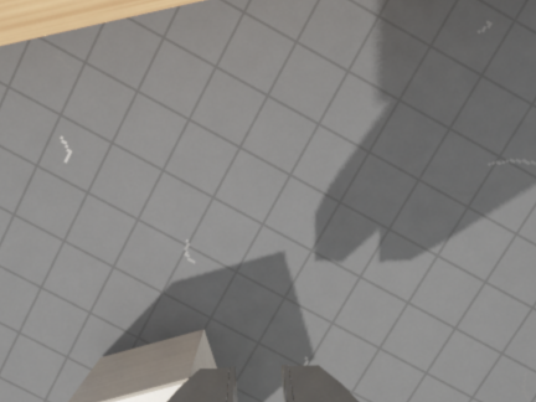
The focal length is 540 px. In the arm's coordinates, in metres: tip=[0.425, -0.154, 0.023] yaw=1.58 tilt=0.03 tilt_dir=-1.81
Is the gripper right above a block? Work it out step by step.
Block: pixel (128, 398)
Going straight down, the gripper lands at: (262, 330)
Offset right in the picture: about -0.030 m
Offset up in the picture: about -0.004 m
Picture right, in the arm's axes = (cos(yaw), sin(yaw)) = (cos(1.58), sin(1.58)) = (-0.009, 1.000)
Picture up, in the arm's axes = (-sin(yaw), cos(yaw)) = (-1.000, -0.009)
Move = offset right * picture right + offset up * picture up = -0.030 * (-0.009, 1.000) + (-0.004) * (-1.000, -0.009) = (0.004, -0.030) m
New position = tip + move = (0.425, -0.154) + (0.004, -0.030) = (0.429, -0.184) m
Distance to move = sqrt(0.004^2 + (-0.030)^2) = 0.030 m
Lined up (within 0.02 m)? 0.030 >= 0.02, so no
